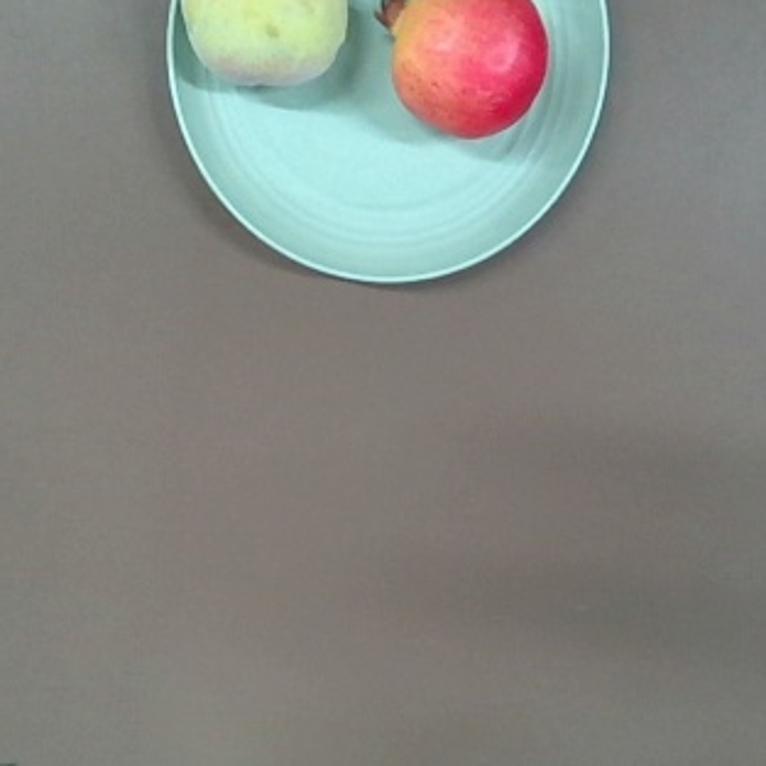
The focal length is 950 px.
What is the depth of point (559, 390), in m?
0.562
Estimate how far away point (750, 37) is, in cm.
50.8
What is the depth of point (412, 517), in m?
0.583
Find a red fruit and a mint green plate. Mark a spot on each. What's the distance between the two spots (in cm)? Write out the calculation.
Red fruit: pixel (471, 55), depth ≈ 43.6 cm
Mint green plate: pixel (324, 165), depth ≈ 51.5 cm
Offset across the image ≈ 7.7 cm
Depth offset = 51.5 - 43.6 = 7.9 cm
Total distance = √(offset across the image² + depth offset²) = √(7.7² + 7.9²) = 11.0 cm
